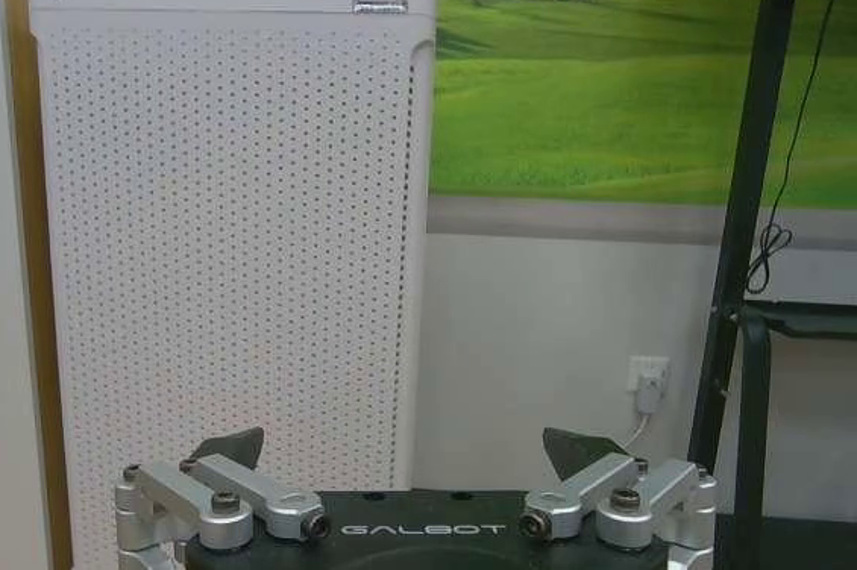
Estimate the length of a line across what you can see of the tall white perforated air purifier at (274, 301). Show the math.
Real size ~ 54.1 cm
Endpoints: (55, 301), (417, 301)
Size in the image = 417 - 55 = 362 px
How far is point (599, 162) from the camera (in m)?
1.268
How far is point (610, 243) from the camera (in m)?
1.301
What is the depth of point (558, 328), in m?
1.355
